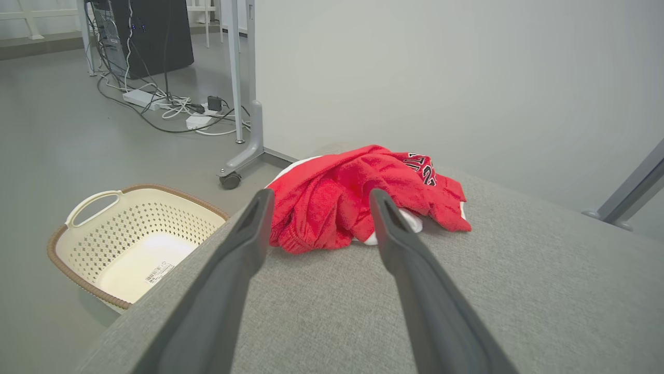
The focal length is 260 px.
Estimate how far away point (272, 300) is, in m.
0.199
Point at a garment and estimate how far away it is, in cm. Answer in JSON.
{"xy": [332, 205], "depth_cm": 21.9}
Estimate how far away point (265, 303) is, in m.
0.196
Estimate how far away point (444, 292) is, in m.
0.060
